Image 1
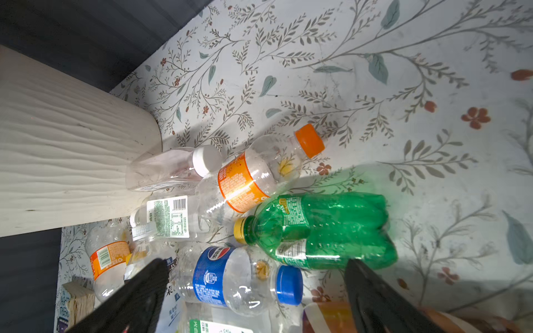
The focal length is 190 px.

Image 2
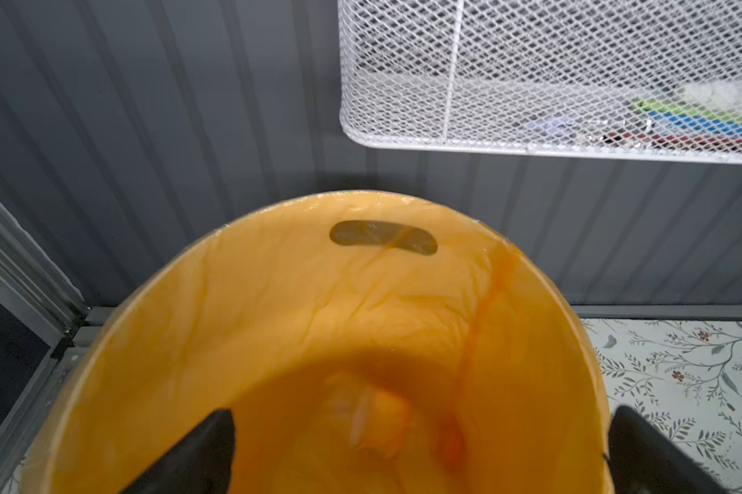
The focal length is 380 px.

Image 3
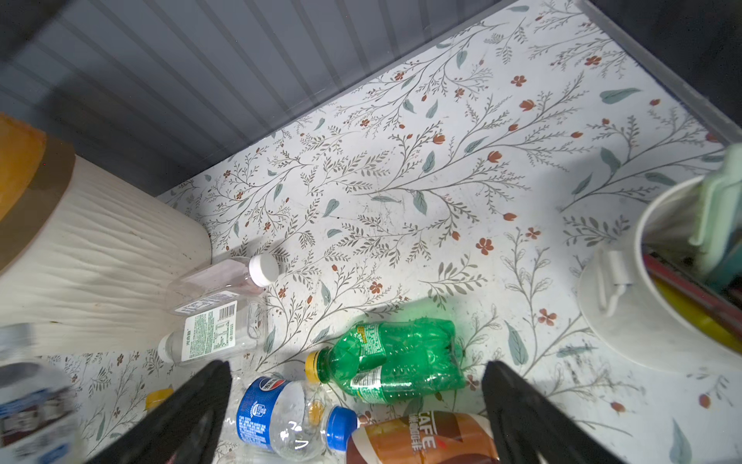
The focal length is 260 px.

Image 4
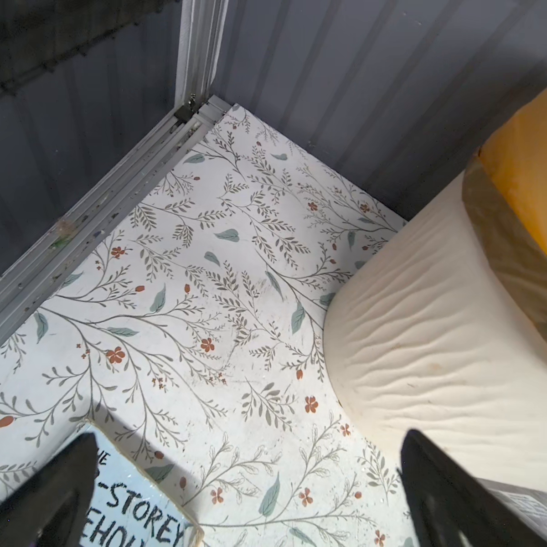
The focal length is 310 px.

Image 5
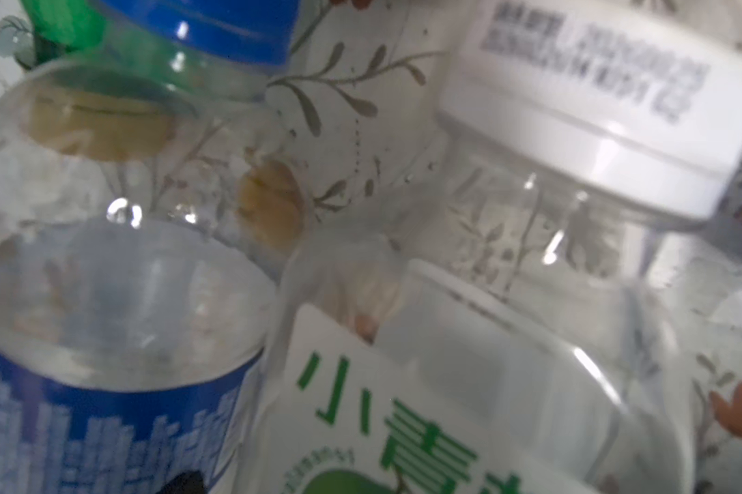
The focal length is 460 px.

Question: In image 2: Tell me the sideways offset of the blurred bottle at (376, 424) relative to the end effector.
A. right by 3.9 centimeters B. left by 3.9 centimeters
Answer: B. left by 3.9 centimeters

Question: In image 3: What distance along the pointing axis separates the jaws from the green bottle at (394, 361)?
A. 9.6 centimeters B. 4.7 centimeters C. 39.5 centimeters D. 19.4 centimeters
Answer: A. 9.6 centimeters

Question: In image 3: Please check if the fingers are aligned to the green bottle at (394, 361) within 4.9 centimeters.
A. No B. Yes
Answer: A. No

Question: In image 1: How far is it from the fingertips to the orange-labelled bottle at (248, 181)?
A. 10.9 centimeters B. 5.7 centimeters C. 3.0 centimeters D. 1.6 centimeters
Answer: A. 10.9 centimeters

